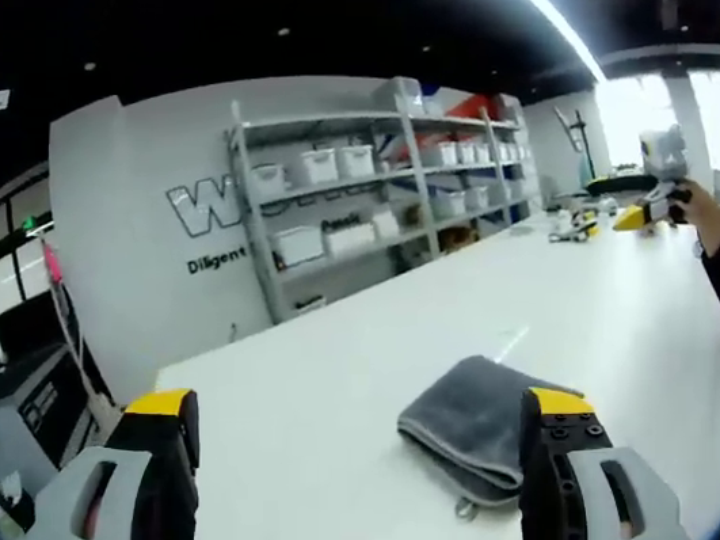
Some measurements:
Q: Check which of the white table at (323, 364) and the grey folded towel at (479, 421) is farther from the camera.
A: the white table
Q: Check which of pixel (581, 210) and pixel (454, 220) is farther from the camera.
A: pixel (454, 220)
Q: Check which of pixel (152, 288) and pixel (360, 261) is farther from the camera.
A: pixel (360, 261)
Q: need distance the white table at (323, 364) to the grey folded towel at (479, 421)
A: 0.38 m
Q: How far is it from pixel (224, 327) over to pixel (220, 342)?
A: 0.14 m
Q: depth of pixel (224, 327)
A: 2.27 m
